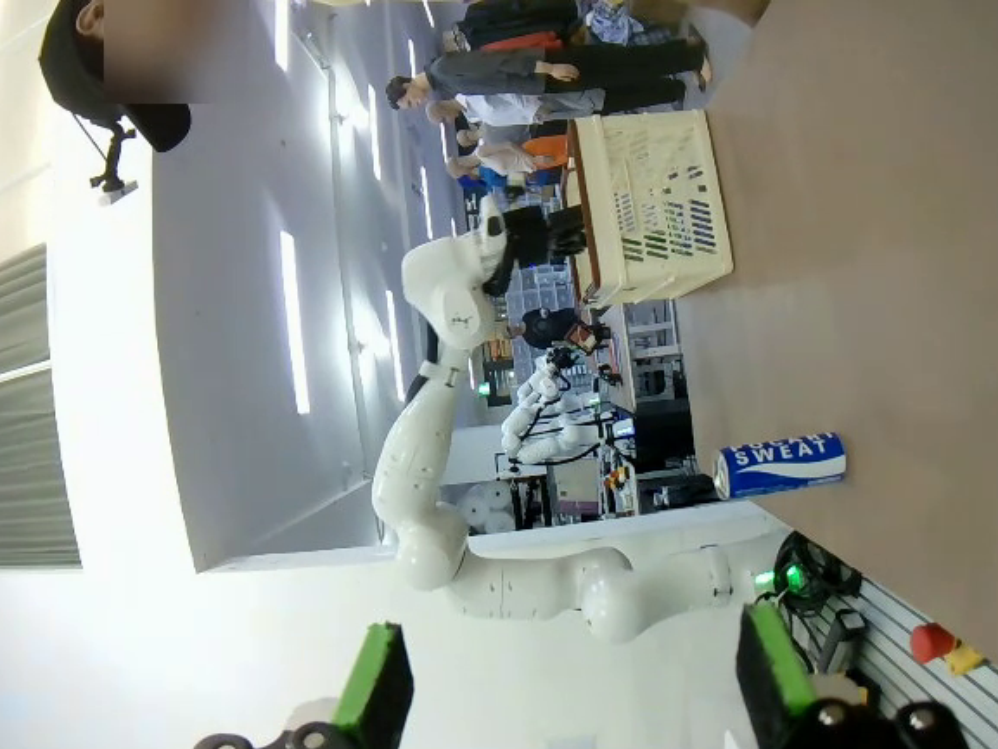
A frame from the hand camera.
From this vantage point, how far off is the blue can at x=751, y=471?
0.56 meters
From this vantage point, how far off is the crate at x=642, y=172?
0.80 meters
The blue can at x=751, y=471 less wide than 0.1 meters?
Yes
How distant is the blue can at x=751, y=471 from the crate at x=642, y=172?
0.46 meters
